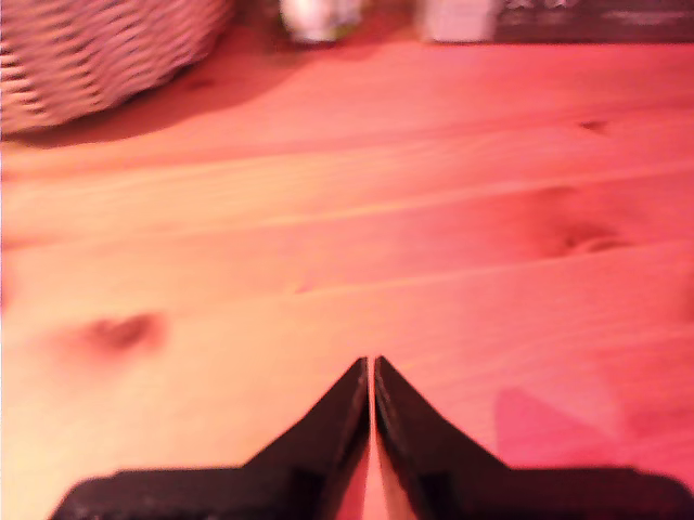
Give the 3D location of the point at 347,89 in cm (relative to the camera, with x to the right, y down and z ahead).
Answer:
(-0.2, -11.6, 32.5)

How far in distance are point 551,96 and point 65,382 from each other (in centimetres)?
32.5

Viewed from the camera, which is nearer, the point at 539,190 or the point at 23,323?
the point at 23,323

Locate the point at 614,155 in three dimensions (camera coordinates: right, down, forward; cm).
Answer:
(16.0, -6.6, 29.9)

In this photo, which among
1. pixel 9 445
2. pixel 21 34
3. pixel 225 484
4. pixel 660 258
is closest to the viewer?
pixel 225 484

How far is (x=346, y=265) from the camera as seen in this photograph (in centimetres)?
25.6

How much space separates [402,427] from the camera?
89 millimetres

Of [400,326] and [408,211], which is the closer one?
[400,326]

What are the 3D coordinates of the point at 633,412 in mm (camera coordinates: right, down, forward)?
(127, 66, 220)

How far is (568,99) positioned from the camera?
32.4 centimetres

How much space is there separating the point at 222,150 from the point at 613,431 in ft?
0.828

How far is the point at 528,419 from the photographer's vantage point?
21.7 cm

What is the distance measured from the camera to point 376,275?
0.254 meters

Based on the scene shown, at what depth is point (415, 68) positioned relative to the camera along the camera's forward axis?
0.336m

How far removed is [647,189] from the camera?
0.939 feet

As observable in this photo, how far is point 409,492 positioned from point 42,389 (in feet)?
0.681

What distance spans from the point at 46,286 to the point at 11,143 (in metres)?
0.110

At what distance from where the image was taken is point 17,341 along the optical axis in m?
0.232

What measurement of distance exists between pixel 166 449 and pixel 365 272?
4.83 inches

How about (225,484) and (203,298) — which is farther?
(203,298)

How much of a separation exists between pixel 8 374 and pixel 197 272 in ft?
0.311

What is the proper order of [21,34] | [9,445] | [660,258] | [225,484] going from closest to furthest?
[225,484] < [9,445] < [21,34] < [660,258]

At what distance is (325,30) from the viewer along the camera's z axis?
33.0cm
